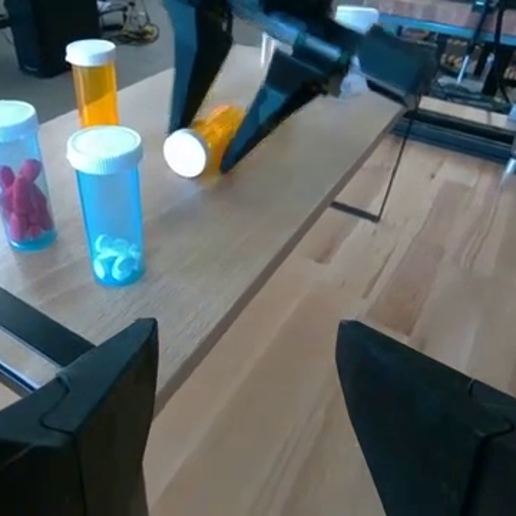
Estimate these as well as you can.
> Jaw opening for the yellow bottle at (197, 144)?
2.6 centimetres.
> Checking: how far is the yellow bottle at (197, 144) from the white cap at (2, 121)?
10.3 centimetres.
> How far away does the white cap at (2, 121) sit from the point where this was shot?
18.6 centimetres.
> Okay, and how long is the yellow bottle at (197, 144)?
4.7 centimetres.
